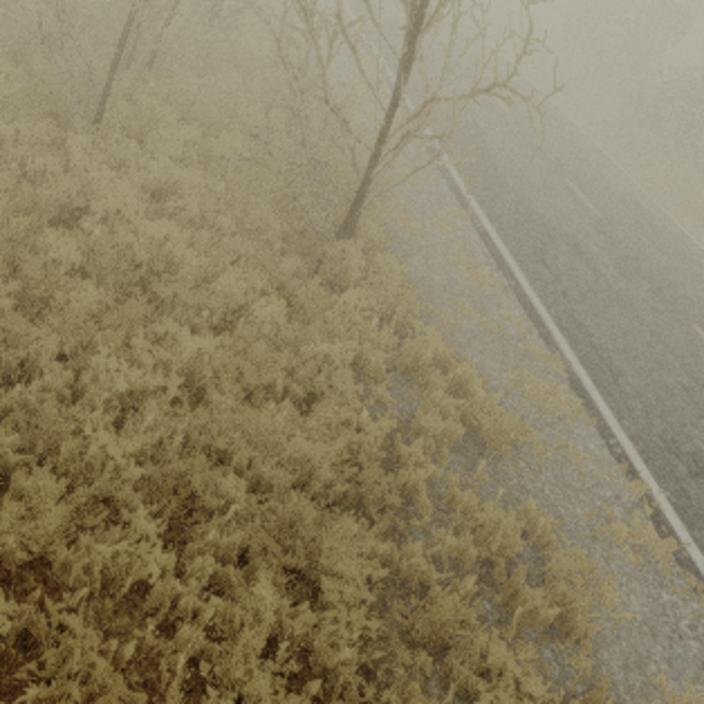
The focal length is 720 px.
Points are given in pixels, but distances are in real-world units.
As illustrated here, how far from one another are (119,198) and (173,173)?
4.79 feet

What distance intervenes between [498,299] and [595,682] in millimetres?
5753

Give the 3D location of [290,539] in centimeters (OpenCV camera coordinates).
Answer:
(-55, 151, 644)

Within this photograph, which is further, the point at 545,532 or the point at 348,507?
the point at 545,532

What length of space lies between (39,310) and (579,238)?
34.9 ft

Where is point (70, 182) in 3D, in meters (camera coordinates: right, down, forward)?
(-3.41, -2.05, 8.18)

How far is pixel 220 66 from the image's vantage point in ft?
43.3

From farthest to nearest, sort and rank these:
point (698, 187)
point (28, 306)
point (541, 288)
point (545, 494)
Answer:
point (698, 187) → point (541, 288) → point (545, 494) → point (28, 306)

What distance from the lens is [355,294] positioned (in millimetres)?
9084

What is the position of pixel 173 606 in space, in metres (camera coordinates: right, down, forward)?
(-1.40, 1.90, 5.90)

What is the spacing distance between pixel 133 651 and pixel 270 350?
3409 mm

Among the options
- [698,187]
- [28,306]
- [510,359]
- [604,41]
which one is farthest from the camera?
[604,41]

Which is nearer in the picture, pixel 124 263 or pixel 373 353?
pixel 124 263

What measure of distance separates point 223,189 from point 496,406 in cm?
464

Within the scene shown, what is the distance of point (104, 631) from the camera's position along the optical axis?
5518 millimetres

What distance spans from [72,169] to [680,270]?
40.7ft

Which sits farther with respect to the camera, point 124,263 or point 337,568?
point 124,263

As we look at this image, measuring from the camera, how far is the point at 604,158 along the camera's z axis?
66.6 ft

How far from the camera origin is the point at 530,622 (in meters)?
7.04

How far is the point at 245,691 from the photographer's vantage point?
5305 millimetres

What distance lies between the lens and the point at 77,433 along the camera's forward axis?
641 cm

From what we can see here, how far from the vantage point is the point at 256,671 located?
5.30 metres

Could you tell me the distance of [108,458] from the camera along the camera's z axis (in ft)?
19.7
